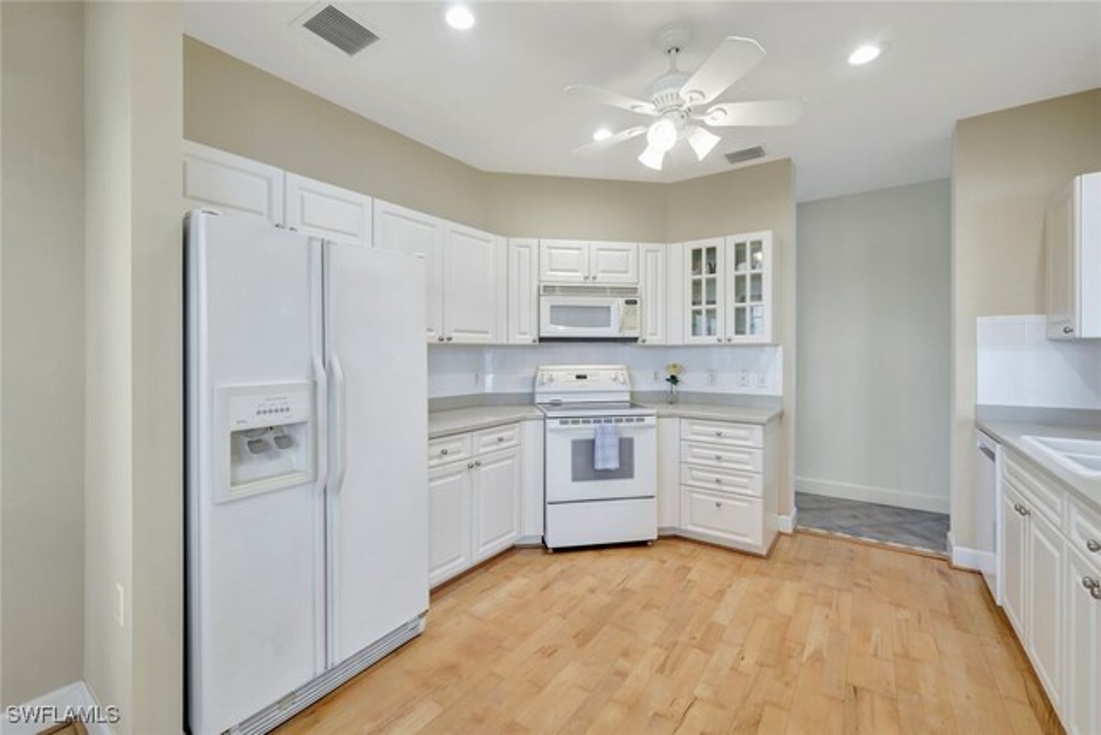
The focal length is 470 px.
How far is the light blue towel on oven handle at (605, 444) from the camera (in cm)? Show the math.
Edges: (606, 423), (606, 471)
True size ≈ 32.9 cm
Size in pixels = 471 - 423 = 48 px
Distance = focal length · true size / size in pixels = 470 · 32.9 / 48 = 322.1 cm
